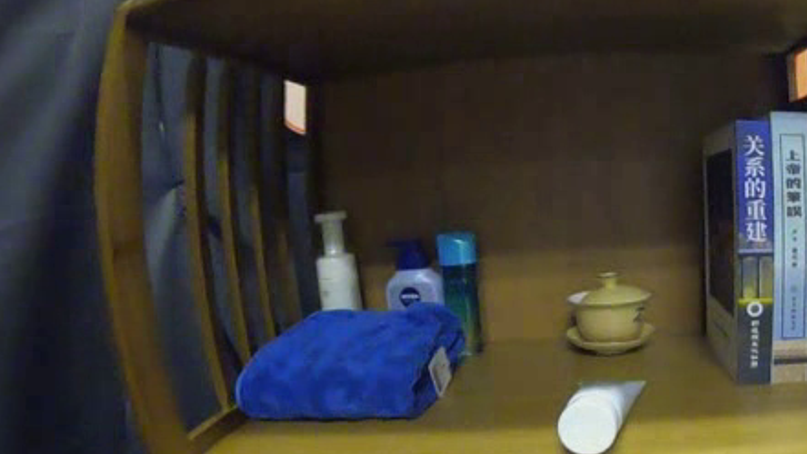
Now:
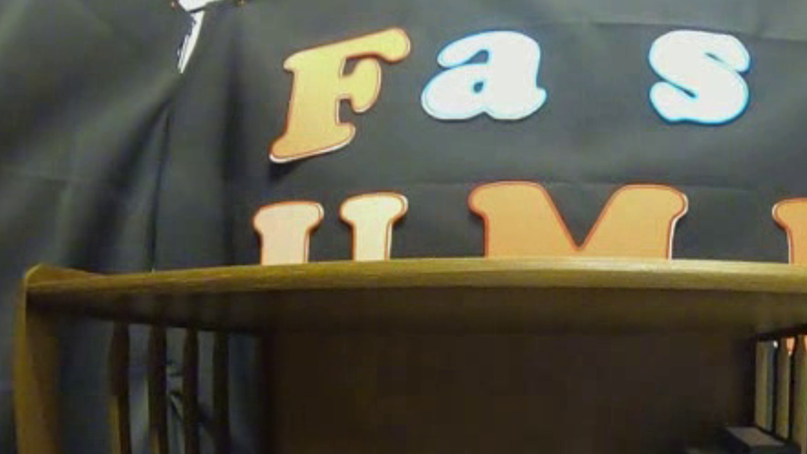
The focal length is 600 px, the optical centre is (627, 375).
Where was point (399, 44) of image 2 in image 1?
out of view
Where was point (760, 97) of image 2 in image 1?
out of view
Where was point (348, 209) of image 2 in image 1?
hidden
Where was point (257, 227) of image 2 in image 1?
hidden
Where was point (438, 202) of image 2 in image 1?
out of view
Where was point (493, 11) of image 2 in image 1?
out of view
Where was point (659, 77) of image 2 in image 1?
out of view
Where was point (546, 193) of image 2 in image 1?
out of view
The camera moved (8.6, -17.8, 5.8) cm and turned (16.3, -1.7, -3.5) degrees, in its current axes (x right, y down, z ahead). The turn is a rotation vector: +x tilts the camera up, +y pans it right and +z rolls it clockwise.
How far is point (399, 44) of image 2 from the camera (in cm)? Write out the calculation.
In image 1: out of view, so can't triangulate
Depth by eye ≈ 91.1 cm
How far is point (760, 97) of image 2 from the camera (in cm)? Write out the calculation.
In image 1: out of view, so can't triangulate
Depth by eye ≈ 95.9 cm
